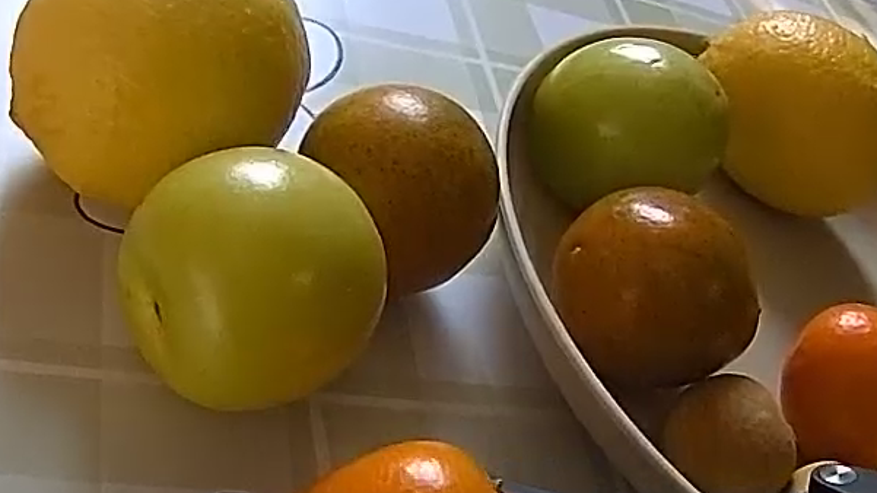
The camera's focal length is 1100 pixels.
In a mirrored copy of this image, which would be further left, the green fruit seen at [253, 277] or the brown-orange fruit seen at [406, 168]? Answer in JSON.
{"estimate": "the brown-orange fruit"}
Which side edge of the image is the green fruit seen at [253, 277] close to, left or right? Answer in JSON.
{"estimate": "left"}
In image coordinates where y increases downward, which object has the bigger y value: the brown-orange fruit seen at [406, 168] or the green fruit seen at [253, 277]? Answer in JSON.
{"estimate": "the green fruit"}
